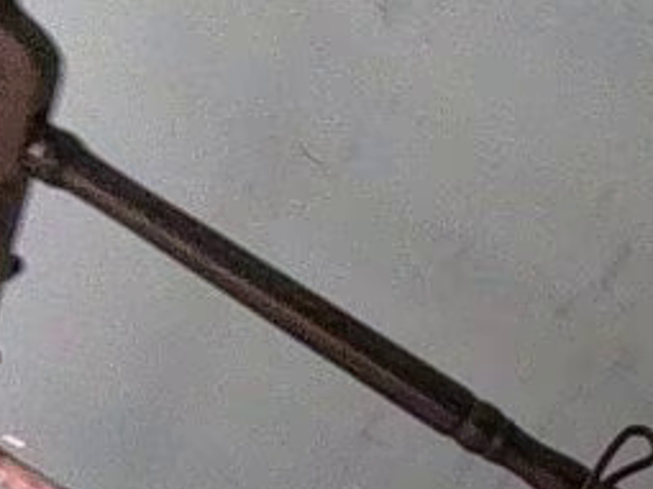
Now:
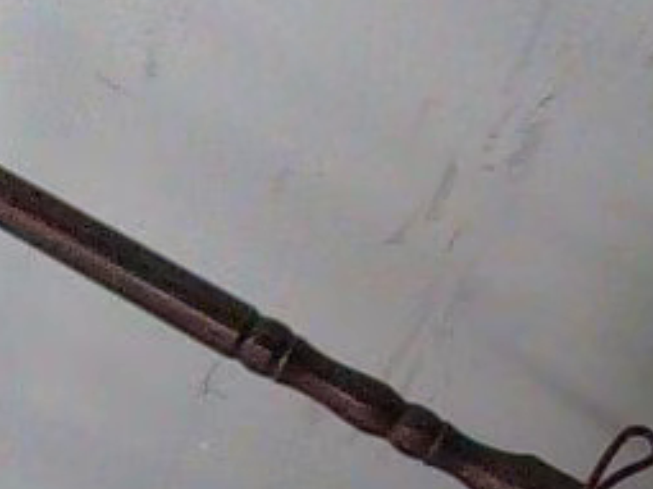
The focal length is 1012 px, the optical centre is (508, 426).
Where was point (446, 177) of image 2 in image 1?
[620, 258]
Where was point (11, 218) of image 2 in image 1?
[265, 304]
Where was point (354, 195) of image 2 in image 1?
[530, 269]
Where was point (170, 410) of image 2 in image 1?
[329, 453]
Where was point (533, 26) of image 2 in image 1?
out of view
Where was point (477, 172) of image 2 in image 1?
[650, 255]
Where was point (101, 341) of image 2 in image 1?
[272, 387]
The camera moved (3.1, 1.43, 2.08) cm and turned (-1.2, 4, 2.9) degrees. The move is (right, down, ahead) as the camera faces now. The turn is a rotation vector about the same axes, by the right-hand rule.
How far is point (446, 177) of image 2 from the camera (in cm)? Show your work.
In image 1: (620, 258)
Lens distortion: small
With the camera's turn undone = (620, 258) rotated by (1.2, -4, -2.9) degrees = (540, 233)
Shift in x = 540 − 446 = 94 px
Pixels from centre = 540 − 508 = 32 px
Depth = (focal length × move right − pixels from centre × move ahead) ÷ shift = (1012 × 3.1 − 32 × 2.08) ÷ 94 = (3137.2 − 66.56) ÷ 94 = 3070.64 ÷ 94 = 32.7 cm
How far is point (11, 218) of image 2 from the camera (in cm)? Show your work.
In image 1: (265, 304)
Lens distortion: small
With the camera's turn undone = (265, 304) rotated by (1.2, -4, -2.9) degrees = (182, 294)
Shift in x = 182 − 11 = 171 px
Pixels from centre = 182 − 508 = -326 px
Depth = (focal length × move right − pixels from centre × move ahead) ÷ shift = (1012 × 3.1 − (-326) × 2.08) ÷ 171 = (3137.2 − (-678.08)) ÷ 171 = 3815.28 ÷ 171 = 22.3 cm
